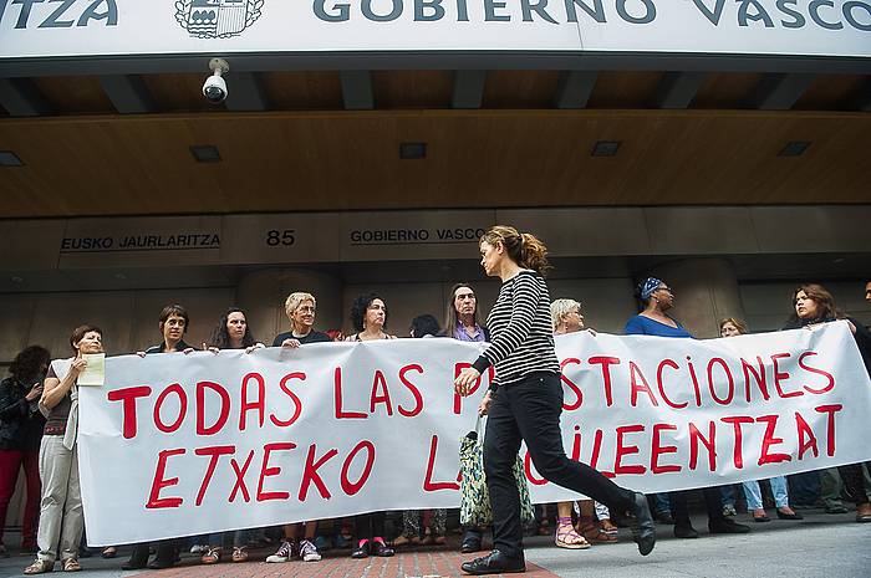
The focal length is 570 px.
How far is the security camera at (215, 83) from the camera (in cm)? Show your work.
Endpoints: (215, 58), (215, 102)
True size ≈ 38.0 cm
Size in the image = 102 - 58 = 44 px
Depth = focal length · true size / size in the image = 570 · 38.0 / 44 = 492.3 cm
